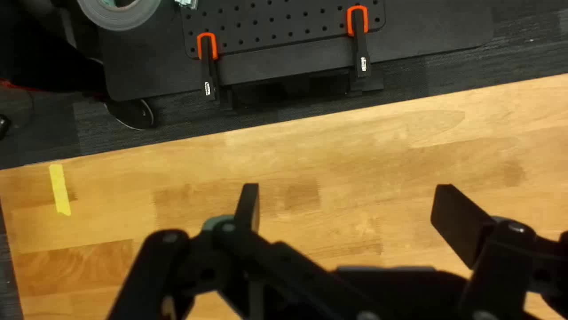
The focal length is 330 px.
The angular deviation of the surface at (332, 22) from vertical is 85°.
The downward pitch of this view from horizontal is 82°.
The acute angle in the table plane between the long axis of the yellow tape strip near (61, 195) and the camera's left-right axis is 81°.
